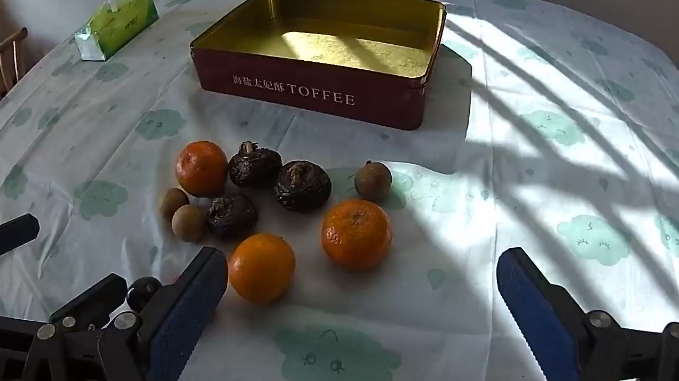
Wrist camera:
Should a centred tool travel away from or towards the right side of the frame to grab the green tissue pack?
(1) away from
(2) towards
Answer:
1
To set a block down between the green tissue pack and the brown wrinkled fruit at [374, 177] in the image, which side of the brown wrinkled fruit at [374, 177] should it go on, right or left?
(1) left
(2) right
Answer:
1
